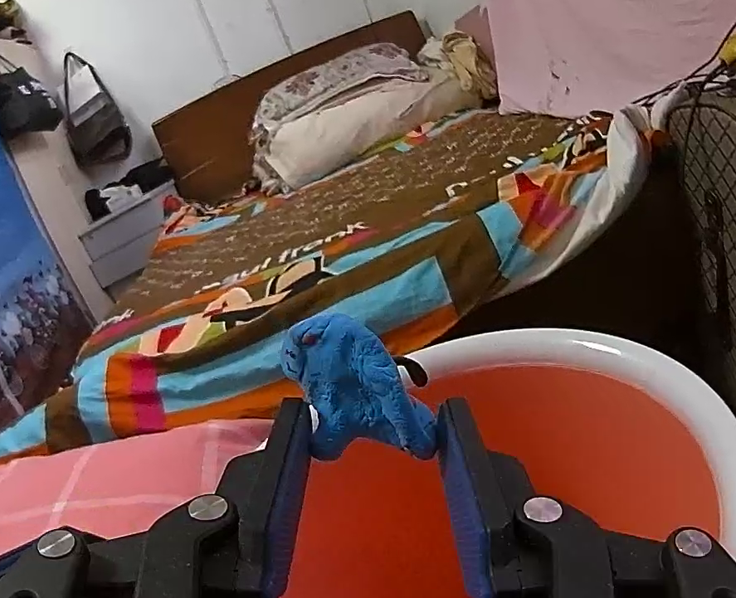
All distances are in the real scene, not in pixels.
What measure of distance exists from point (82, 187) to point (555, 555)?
8.823 feet

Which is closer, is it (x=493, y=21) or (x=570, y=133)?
(x=570, y=133)

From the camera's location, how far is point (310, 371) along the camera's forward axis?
117 millimetres

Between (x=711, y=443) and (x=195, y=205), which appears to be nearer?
(x=711, y=443)

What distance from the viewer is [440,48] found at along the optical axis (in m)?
1.967

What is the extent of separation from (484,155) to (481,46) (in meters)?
1.019

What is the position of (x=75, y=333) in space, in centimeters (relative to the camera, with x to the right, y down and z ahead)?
(-108.3, 13.5, 167.6)

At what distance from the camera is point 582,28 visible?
3.645 feet

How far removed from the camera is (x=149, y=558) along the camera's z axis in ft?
0.212

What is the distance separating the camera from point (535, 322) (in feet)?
1.995

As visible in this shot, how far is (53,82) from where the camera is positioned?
7.142 ft

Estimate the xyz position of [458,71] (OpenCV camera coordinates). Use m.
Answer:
(0.370, -0.922, 1.912)

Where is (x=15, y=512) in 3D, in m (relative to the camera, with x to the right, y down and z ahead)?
(-0.251, 0.156, 0.277)

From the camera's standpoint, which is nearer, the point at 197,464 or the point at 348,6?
the point at 197,464

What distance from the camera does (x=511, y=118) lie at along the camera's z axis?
4.727 feet

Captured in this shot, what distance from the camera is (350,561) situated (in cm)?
28.9

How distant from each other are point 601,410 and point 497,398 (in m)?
0.069

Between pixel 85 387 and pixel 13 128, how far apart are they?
5.300 feet

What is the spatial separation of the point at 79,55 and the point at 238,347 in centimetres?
244.7

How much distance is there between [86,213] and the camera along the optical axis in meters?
2.185

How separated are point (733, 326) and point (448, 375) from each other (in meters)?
0.508

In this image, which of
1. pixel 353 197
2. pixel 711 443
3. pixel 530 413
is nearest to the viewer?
pixel 711 443

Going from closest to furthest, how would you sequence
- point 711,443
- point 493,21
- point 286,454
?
point 286,454 → point 711,443 → point 493,21
